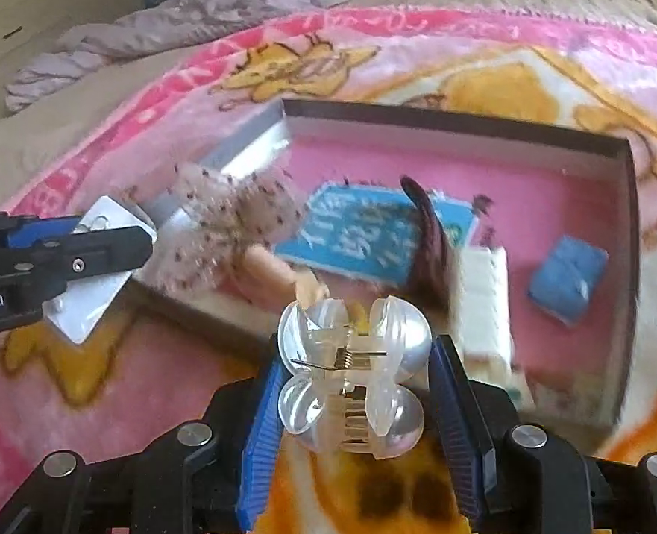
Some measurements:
Which has more distance from the camera: pixel (x=156, y=204) or pixel (x=41, y=501)?
pixel (x=156, y=204)
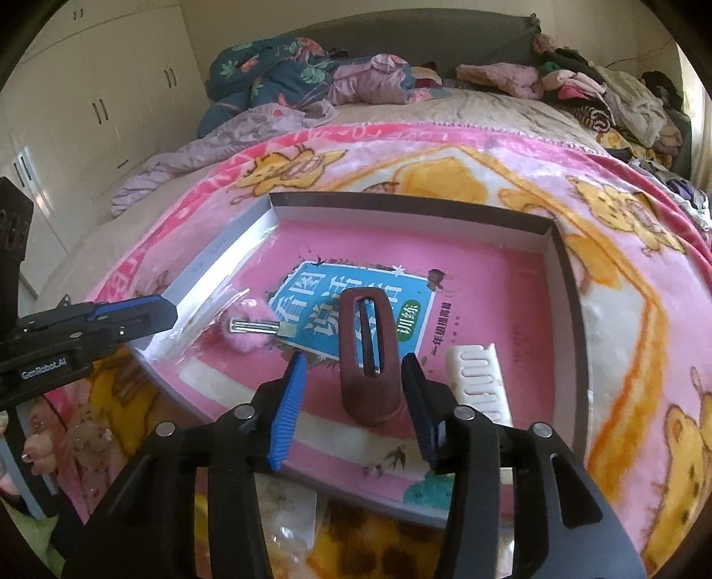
Which has more distance from the camera: pixel (x=162, y=316) or pixel (x=560, y=292)?
pixel (x=560, y=292)
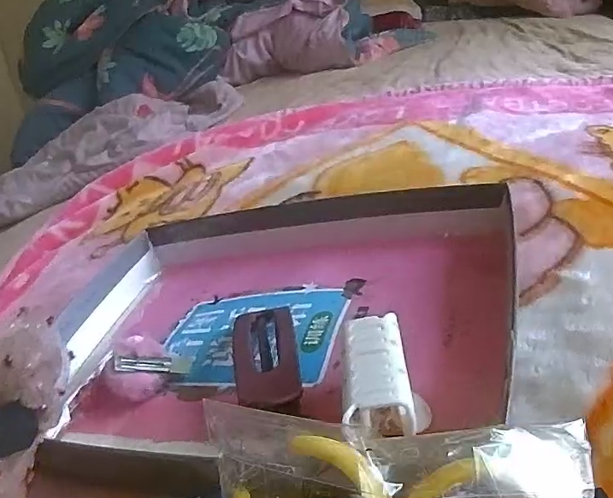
Which has more distance from the camera: pixel (x=73, y=423) or pixel (x=533, y=398)?
pixel (x=73, y=423)
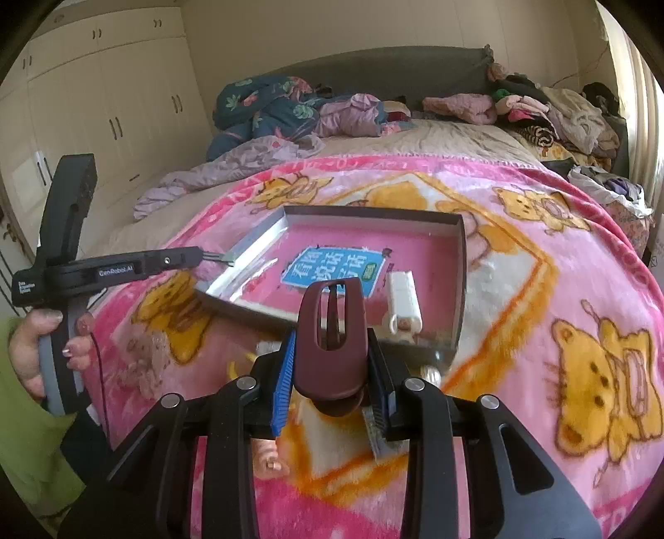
Which has more distance from the camera: pixel (x=417, y=230) or pixel (x=297, y=476)?
pixel (x=417, y=230)
